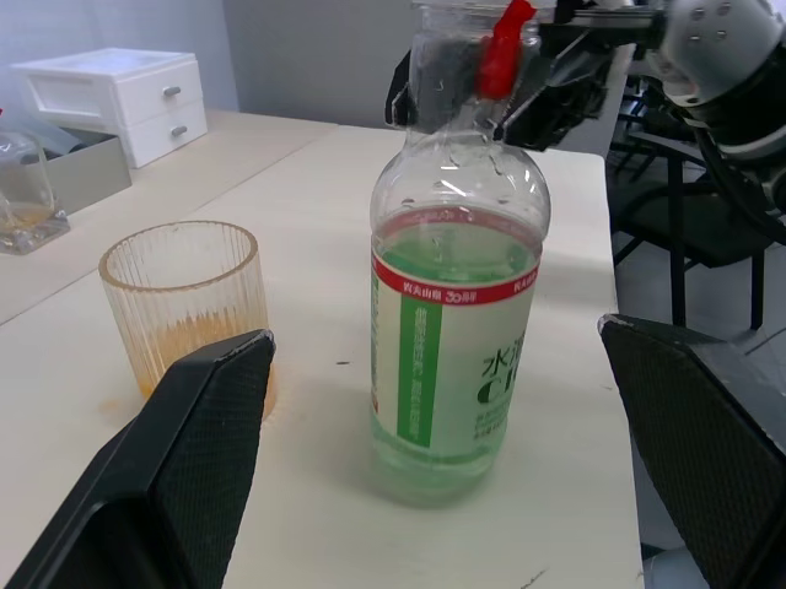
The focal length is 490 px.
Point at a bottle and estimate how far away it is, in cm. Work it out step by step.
Position in the image: (459, 203)
Opposite edges: (372, 250), (540, 250)
Span in pixels = 540 - 372 = 168 px
Physical span ≈ 6.1 cm
Depth = focal length · physical span / span in pixels = 490 · 6.1 / 168 = 17.8 cm
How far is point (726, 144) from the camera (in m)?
0.274
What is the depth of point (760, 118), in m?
0.250
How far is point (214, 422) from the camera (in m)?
0.071
